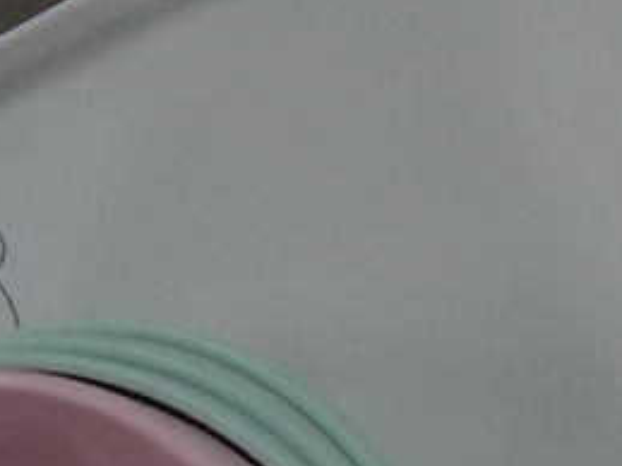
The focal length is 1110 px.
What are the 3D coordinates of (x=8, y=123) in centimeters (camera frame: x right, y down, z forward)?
(-7.4, -2.7, 27.0)

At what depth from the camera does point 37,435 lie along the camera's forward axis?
0.727 feet

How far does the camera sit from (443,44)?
245mm

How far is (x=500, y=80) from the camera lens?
0.243 metres

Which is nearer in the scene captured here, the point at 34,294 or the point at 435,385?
the point at 435,385

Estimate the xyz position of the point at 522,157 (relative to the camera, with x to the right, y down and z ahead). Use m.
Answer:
(0.045, -0.016, 0.243)

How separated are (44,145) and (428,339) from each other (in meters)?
0.103

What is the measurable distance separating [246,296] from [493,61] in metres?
0.076

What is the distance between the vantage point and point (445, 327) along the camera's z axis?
0.249 meters

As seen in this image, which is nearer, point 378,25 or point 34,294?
point 378,25

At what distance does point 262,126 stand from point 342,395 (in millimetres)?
64

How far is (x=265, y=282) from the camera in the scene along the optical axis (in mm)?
257

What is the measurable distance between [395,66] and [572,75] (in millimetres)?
37

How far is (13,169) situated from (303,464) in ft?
0.333

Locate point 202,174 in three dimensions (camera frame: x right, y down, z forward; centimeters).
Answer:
(-2.5, -1.4, 25.9)

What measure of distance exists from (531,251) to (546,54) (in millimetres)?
41

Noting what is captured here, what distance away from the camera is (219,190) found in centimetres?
25.9

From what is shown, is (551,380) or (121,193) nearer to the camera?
(551,380)

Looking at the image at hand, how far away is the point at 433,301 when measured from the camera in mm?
249

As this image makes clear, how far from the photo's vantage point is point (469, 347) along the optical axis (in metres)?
0.248

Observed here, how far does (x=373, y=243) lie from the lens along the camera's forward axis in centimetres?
25.1
